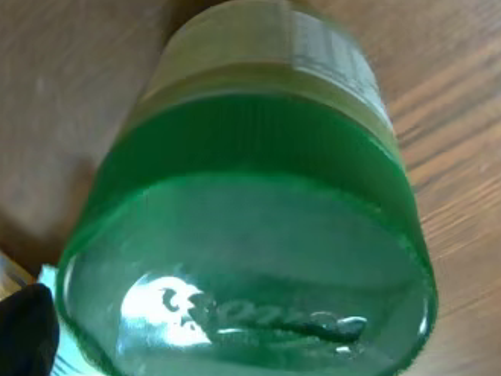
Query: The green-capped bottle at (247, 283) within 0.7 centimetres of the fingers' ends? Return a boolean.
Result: false
